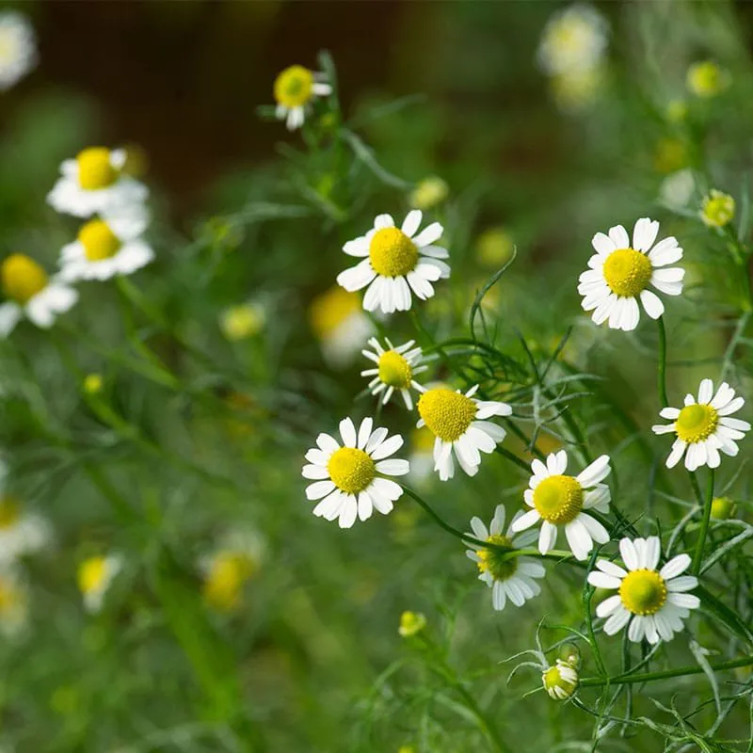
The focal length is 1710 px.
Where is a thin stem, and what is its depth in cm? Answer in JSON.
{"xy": [704, 524], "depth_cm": 28.9}
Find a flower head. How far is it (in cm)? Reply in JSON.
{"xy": [630, 275], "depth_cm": 30.2}
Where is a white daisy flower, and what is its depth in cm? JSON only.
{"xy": [395, 263], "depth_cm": 32.2}
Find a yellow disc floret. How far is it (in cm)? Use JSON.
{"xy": [446, 412], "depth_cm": 30.0}
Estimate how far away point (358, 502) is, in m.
0.30
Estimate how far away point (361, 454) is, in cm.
30.5
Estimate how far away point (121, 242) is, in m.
0.41
